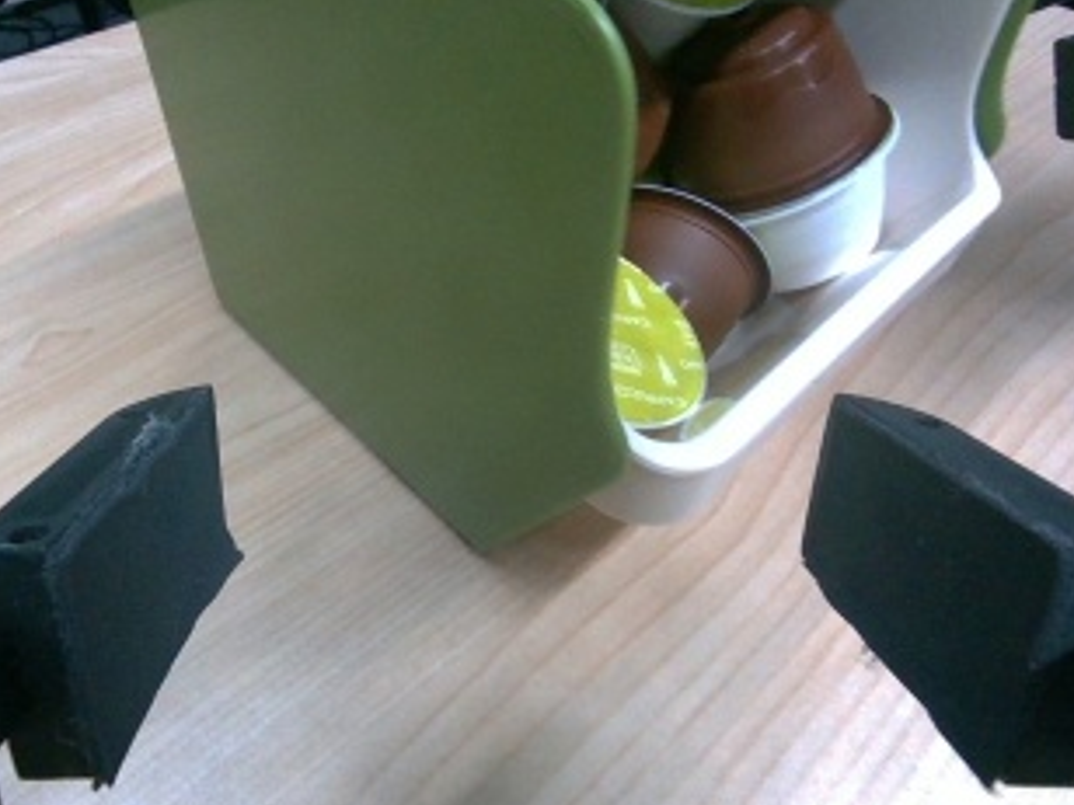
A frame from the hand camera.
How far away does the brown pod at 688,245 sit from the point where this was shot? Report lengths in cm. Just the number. 17.4
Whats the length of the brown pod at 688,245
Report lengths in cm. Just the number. 4.0
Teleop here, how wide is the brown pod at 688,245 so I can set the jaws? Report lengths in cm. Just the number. 2.2
